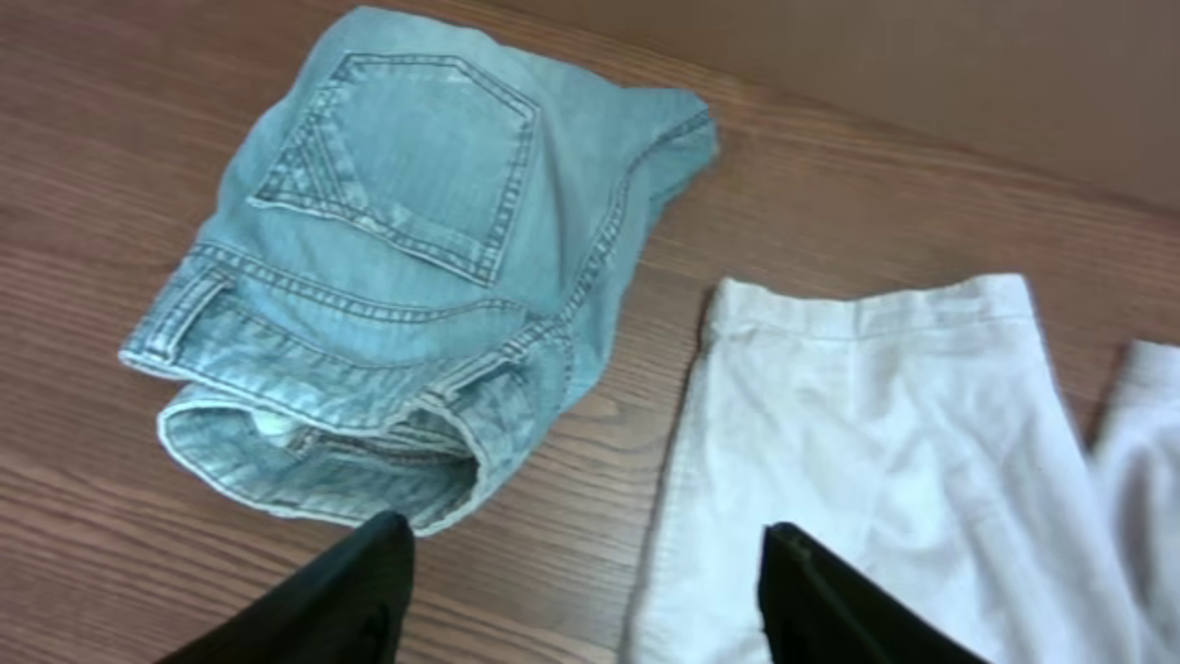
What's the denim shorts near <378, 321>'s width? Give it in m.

0.217 meters

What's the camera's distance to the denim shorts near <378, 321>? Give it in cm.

30.0 centimeters

